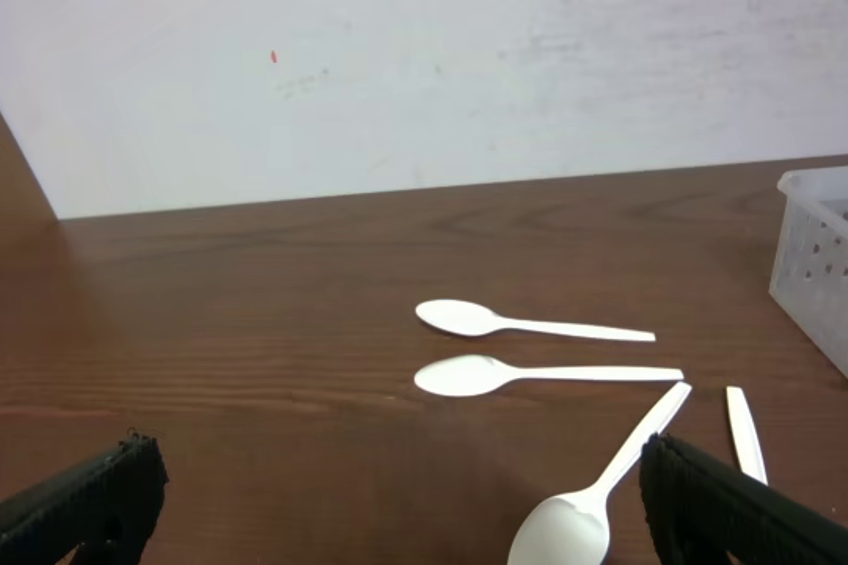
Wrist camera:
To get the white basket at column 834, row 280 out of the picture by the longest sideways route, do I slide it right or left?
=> left
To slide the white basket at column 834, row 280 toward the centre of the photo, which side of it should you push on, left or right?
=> right
